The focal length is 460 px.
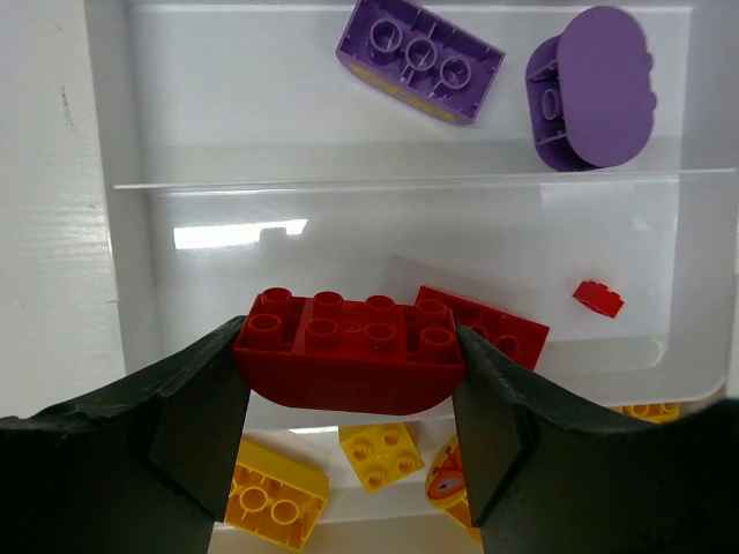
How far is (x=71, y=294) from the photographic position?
0.695 ft

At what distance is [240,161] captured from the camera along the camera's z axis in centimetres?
20.5

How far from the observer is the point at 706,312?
0.701 feet

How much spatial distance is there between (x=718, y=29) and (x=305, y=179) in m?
0.199

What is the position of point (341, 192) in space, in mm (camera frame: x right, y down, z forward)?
(-13, -42, 212)

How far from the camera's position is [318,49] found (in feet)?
0.663

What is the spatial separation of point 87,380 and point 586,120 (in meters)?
0.256

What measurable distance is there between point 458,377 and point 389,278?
106 mm

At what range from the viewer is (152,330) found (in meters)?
0.204

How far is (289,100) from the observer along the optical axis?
0.669 ft

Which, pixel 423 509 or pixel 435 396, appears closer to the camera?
pixel 435 396

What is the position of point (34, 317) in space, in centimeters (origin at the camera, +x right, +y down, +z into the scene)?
(-15.9, 1.7, 21.2)

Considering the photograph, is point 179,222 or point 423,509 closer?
point 179,222

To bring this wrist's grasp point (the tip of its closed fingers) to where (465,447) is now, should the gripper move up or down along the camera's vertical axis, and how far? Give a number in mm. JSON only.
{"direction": "down", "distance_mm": 28}

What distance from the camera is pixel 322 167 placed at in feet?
0.684

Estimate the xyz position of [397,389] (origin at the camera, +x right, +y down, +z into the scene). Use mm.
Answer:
(8, 29, 122)

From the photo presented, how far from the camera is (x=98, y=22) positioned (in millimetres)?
173

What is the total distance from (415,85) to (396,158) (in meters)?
0.034

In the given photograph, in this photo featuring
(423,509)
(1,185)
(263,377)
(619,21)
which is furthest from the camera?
(423,509)

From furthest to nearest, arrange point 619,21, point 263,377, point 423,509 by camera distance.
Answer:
1. point 423,509
2. point 619,21
3. point 263,377

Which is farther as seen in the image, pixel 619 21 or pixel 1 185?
pixel 1 185

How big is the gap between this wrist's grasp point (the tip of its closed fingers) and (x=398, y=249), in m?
0.079

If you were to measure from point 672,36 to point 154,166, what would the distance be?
250mm

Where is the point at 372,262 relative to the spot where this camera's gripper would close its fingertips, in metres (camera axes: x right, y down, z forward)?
(0.007, -0.026, 0.069)

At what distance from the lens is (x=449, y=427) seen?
236 millimetres

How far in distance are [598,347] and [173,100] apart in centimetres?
23.9

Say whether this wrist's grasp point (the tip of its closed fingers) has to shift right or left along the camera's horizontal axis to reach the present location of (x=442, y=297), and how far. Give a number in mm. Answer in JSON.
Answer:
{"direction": "right", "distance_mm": 38}
